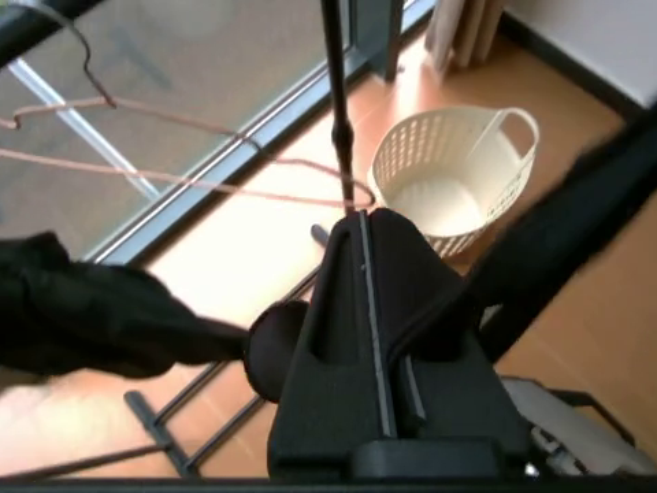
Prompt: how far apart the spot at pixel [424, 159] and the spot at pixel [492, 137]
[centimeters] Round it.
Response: 24 cm

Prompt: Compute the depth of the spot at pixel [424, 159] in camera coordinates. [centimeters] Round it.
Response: 154 cm

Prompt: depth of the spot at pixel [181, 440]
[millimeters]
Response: 1393 mm

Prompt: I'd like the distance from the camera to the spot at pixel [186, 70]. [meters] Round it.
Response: 1.22 m

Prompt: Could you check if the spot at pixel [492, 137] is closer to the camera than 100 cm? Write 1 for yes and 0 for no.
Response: 0

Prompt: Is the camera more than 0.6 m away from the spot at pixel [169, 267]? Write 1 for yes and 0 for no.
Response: 1

